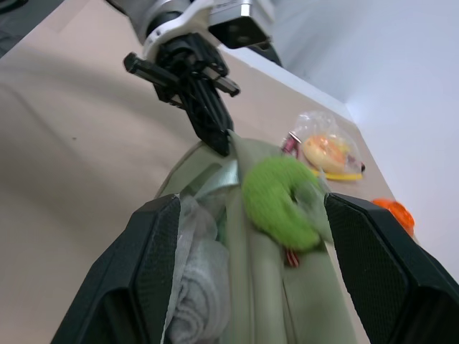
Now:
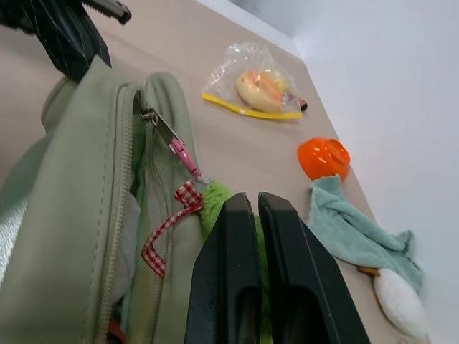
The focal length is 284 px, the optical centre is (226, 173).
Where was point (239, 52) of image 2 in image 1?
[309, 120]
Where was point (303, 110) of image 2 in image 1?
[362, 172]
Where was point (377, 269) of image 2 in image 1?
out of view
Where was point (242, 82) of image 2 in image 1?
[308, 146]
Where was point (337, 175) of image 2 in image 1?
hidden
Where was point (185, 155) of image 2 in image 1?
moved
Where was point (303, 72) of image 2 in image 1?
[357, 134]
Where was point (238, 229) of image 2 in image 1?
on the gripper
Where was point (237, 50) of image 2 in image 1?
[308, 118]
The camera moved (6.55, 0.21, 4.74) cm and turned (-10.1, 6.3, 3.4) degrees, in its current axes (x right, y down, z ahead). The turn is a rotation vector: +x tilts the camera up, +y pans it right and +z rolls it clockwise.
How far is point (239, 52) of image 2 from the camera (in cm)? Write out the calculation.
In image 1: (309, 120)
Lens distortion: small
With the camera's turn undone = (309, 120) rotated by (10.1, -6.3, -3.4) degrees = (274, 64)
Parallax in x = 274 - 239 = 35 px
Pixels from centre = 274 - 226 = 48 px
Depth = (focal length * move right - pixels from centre * move ahead) / parallax = (284 * 6.55 - 48 * 4.74) / 35 = (1860.2 - 227.52) / 35 = 1632.68 / 35 = 46.6 cm
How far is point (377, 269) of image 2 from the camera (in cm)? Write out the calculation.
In image 1: out of view, so can't triangulate
Depth ≈ 42.9 cm
